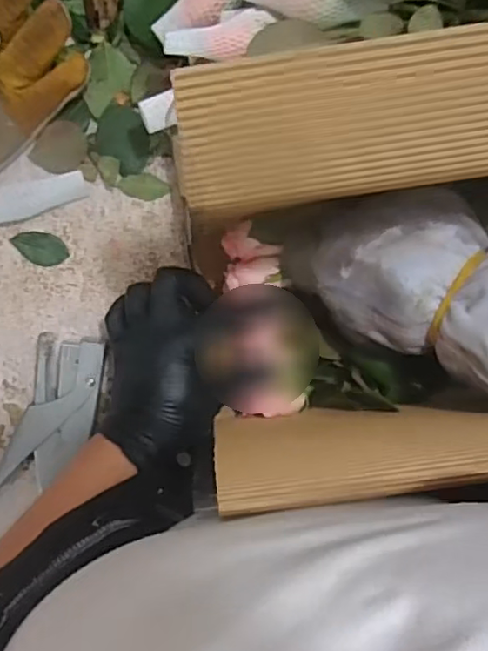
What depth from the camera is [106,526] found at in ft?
1.005

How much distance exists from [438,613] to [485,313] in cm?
18.0

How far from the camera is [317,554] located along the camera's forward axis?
20.4 centimetres

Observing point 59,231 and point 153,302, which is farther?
point 59,231

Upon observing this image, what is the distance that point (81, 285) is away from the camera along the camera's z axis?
457 millimetres

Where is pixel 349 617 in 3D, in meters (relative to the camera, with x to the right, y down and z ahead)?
(0.031, 0.086, 0.176)

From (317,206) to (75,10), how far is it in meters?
0.221

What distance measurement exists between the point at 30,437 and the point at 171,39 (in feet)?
0.926

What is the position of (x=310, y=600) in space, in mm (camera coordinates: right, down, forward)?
(20, 84, 182)

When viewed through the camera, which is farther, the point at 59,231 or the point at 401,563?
the point at 59,231

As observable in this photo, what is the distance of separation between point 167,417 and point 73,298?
5.35 inches

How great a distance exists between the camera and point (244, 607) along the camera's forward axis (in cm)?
18.2

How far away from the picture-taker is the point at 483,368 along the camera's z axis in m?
0.320

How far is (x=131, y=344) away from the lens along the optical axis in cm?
40.5

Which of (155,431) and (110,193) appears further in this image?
(110,193)

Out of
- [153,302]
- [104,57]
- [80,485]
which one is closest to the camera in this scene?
[80,485]

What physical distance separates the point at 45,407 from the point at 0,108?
0.210m

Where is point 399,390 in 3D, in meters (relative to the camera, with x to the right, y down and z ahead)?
(0.100, 0.043, 0.402)

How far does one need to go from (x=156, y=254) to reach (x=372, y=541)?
302 millimetres

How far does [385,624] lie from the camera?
0.173m

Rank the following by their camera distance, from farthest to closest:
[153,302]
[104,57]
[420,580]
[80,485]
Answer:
[104,57]
[153,302]
[80,485]
[420,580]

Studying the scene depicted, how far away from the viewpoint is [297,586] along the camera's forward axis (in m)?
0.188

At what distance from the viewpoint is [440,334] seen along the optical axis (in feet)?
1.109
